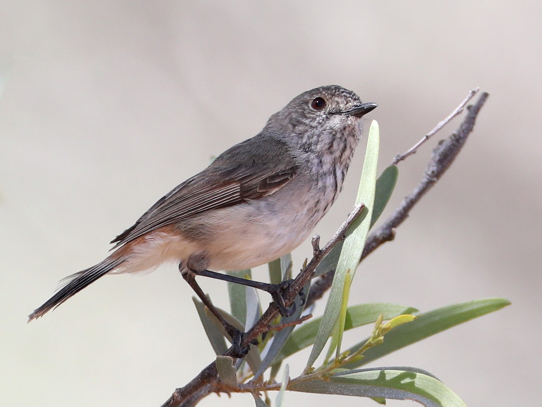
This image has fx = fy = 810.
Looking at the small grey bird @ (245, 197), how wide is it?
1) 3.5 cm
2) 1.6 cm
1) 3.5 cm
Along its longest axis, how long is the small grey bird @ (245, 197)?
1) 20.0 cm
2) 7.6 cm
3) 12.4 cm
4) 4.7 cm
3) 12.4 cm
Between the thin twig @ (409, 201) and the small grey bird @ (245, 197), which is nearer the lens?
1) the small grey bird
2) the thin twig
2) the thin twig
